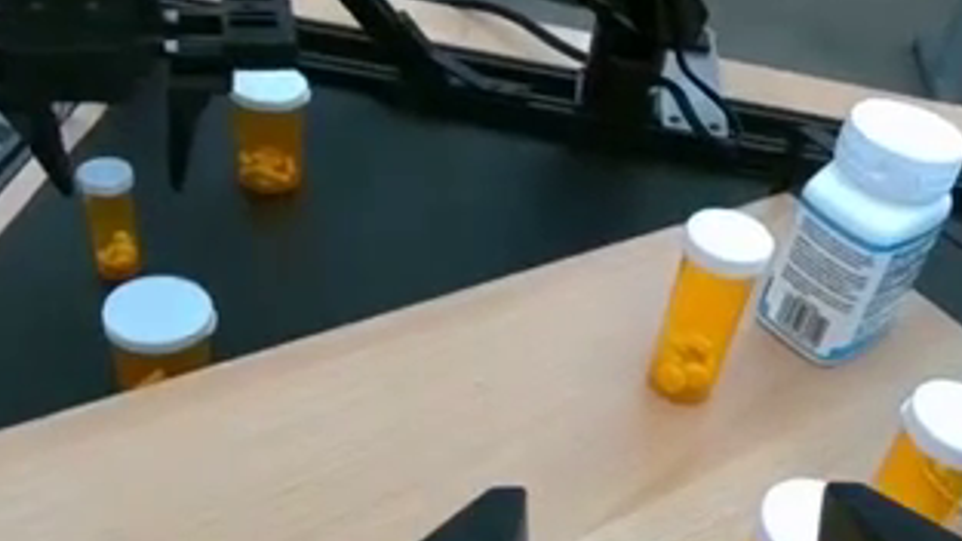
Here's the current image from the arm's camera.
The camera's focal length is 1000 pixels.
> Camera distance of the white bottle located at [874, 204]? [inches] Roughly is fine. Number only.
12
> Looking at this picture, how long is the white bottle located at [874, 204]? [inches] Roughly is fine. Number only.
4
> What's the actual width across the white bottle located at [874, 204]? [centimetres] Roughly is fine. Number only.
5
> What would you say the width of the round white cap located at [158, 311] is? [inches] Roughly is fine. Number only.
2
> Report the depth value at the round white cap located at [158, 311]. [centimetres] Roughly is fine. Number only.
43
